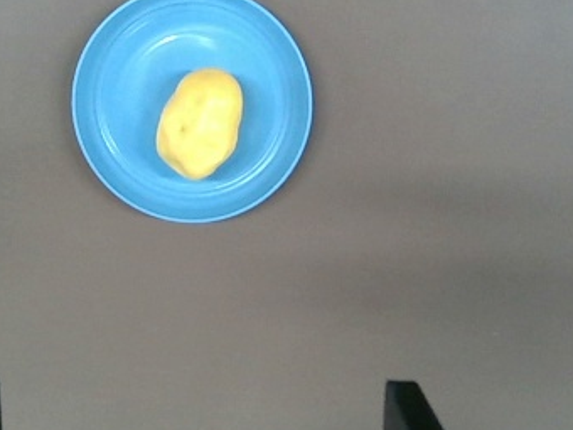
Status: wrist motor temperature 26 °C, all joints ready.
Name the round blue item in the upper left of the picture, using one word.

Plate

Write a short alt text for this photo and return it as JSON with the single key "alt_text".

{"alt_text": "A yellow potato-like object on a round blue plate, on a plain grey-brown surface"}

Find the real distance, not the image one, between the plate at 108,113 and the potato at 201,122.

~3.6 inches

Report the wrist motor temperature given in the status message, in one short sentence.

The wrist motor temperature is 26 °C.

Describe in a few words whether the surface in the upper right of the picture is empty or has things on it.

Empty, nothing on it

